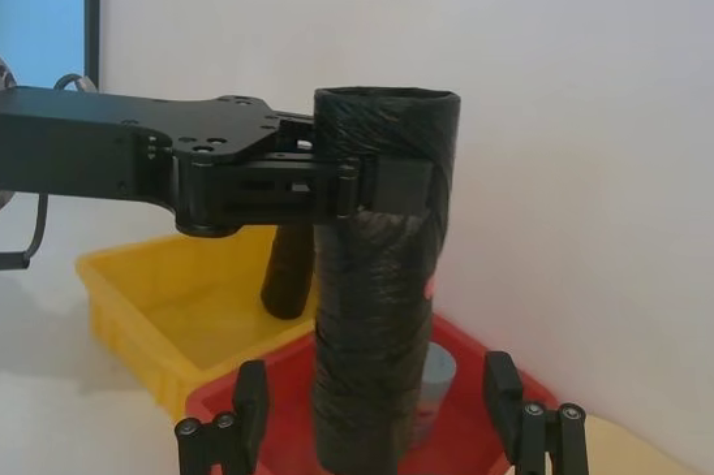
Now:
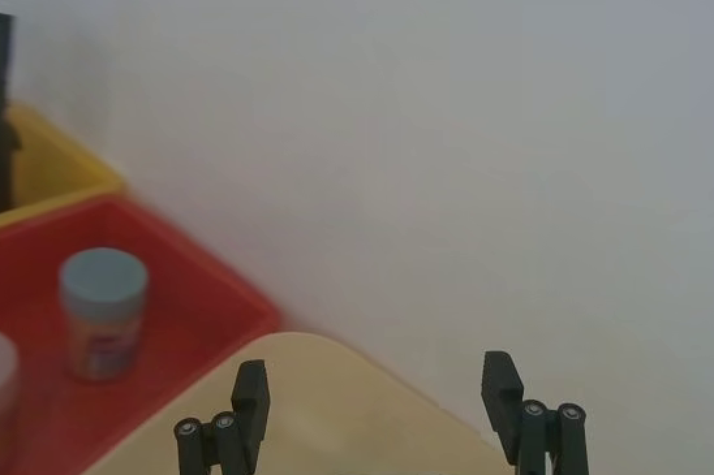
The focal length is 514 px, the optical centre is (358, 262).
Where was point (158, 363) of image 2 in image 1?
[445, 440]
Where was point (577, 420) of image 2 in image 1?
on the gripper
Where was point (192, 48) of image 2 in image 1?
[482, 181]
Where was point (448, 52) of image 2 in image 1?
out of view
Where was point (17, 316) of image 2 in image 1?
hidden
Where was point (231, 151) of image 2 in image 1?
[511, 261]
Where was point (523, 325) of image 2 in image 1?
out of view
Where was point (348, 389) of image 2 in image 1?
[628, 472]
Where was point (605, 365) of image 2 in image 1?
out of view
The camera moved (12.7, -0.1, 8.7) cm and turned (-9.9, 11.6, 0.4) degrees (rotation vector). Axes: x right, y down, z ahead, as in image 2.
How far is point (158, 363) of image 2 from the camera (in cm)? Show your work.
Match in image 1: (445, 440)
Lens distortion: small
Corrected for the turn = (445, 440) rotated by (9.9, -11.6, -0.4) degrees = (339, 343)
Disparity in x = 339 − 158 = 181 px
Pixels from centre = 339 − 358 = -19 px
Depth = (focal length × move right − pixels from centre × move ahead) ÷ disparity = (514 × 12.7 − (-19) × 8.7) ÷ 181 = (6527.8 − (-165.3)) ÷ 181 = 6693.1 ÷ 181 = 37.0 cm
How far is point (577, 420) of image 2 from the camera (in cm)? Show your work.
Match in image 1: it moves with the camera, so can't triangulate
Estimated depth ≈ 14.6 cm
